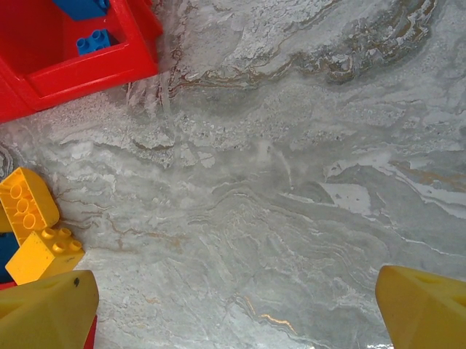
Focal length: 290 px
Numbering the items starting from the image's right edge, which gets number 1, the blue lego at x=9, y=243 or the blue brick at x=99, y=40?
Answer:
the blue brick
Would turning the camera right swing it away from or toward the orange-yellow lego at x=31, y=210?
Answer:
away from
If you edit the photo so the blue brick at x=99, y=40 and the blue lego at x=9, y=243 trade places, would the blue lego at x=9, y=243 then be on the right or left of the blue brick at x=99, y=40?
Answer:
right
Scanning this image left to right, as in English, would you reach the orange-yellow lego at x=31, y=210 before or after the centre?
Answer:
before
